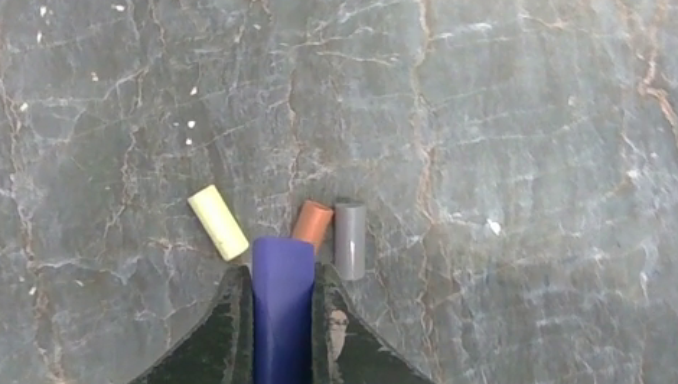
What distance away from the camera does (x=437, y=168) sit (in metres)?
0.258

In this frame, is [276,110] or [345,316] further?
[276,110]

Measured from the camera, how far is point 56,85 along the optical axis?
0.253 m

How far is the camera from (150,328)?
0.265 m

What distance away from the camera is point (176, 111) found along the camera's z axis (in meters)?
0.255

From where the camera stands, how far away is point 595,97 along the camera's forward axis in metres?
0.256

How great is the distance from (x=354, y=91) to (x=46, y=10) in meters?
0.131

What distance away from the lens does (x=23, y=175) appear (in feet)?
0.844

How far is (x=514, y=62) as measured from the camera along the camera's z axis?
25.4cm

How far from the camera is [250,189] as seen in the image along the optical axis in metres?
0.259

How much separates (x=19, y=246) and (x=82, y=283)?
32 mm

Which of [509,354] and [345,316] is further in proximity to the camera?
[509,354]

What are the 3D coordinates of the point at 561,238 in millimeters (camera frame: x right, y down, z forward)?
(91, 19, 262)

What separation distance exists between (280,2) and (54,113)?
0.347 ft

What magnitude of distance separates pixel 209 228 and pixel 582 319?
15.9 cm

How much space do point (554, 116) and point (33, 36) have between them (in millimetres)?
216

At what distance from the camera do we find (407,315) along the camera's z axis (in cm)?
26.5

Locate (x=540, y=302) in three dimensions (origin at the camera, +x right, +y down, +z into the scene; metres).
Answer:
(0.083, 0.046, 0.265)

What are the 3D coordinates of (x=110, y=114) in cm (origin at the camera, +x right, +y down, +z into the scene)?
(-9.6, -3.2, 25.5)
